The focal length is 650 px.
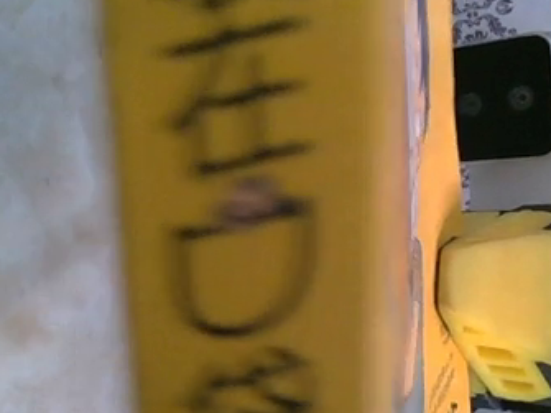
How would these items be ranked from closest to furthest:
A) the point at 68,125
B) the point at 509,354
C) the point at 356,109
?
the point at 356,109 < the point at 509,354 < the point at 68,125

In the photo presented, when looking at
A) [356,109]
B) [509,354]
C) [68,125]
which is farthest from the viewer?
[68,125]

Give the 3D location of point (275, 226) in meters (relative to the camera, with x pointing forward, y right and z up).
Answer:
(0.057, 0.000, -0.002)

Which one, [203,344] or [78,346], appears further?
[78,346]

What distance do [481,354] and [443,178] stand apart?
48mm

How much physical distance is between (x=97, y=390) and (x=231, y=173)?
0.316 meters

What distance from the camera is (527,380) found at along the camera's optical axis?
0.559ft

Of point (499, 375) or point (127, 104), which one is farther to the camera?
point (499, 375)

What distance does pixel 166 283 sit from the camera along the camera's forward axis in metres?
0.059

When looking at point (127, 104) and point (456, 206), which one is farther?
point (456, 206)

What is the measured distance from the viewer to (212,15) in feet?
0.186

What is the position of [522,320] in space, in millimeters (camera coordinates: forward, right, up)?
(154, 61, -28)

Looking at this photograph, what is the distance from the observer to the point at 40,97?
0.342m

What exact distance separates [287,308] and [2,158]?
11.21 inches

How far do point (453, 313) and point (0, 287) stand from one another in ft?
0.719

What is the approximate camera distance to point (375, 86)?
0.186ft

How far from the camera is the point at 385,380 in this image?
60 mm

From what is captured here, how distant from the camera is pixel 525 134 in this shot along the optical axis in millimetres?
225

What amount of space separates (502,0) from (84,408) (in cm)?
48.0

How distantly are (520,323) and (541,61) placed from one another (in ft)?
0.344

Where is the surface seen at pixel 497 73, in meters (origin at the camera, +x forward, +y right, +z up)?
(0.226, 0.077, 0.046)

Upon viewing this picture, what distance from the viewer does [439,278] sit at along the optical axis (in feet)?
0.509

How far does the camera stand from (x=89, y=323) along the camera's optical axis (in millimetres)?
346
